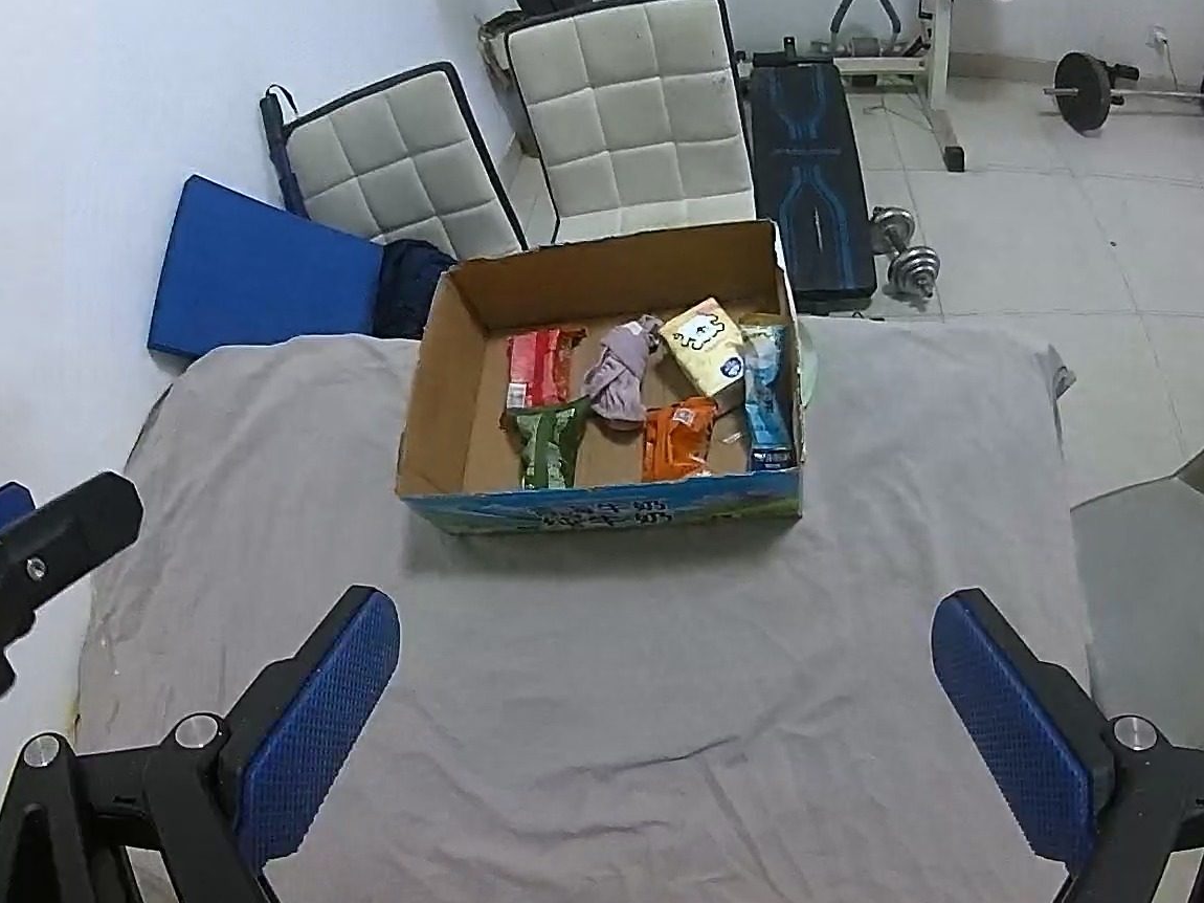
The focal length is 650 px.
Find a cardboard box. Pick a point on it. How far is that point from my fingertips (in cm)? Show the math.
Where the fingertips would meet: at (672, 584), depth ≈ 12.9 cm
Cardboard box: at (455, 474), depth ≈ 58.6 cm
Forward = object depth - fingertip depth = 58.6 - 12.9 = 45.7 cm
Right of the fingertips ≈ -20.0 cm
Down from the fingertips ≈ 2.8 cm
Distance = √(forward² + right² + down²) = √(45.7² + (-20.0)² + 2.8²) = 50.0 cm
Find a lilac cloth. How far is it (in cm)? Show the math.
Location: (612, 379)
Edge pixels: (610, 423), (626, 322)
Span in the image = √((626 - 610)² + (423 - 322)²) = 102 px
Real span ≈ 9.6 cm
Depth = focal length × real span / span in the image = 650 × 9.6 / 102 = 61.2 cm
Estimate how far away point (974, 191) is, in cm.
165.2
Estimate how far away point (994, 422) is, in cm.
53.5
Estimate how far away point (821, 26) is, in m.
1.840
